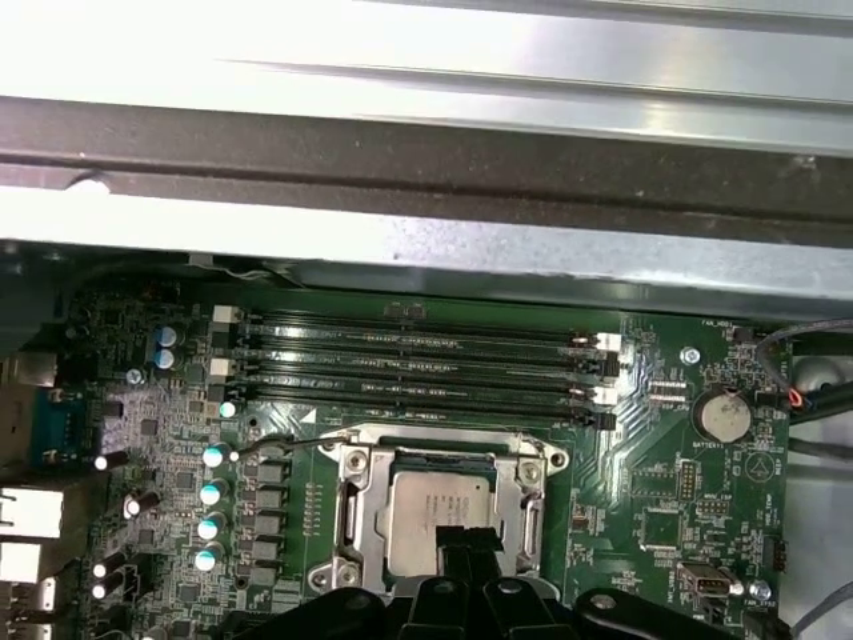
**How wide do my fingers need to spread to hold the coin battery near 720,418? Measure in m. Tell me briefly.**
The true width of the coin battery near 720,418 is 0.023m.

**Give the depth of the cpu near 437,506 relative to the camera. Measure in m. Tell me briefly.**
The cpu near 437,506 lies at roughly 0.208m from the camera.

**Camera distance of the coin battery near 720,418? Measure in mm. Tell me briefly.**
The coin battery near 720,418 has a depth from the camera of 211mm.

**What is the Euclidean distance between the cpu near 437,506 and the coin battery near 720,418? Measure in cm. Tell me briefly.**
From the cpu near 437,506 to the coin battery near 720,418 it is 11.9cm.

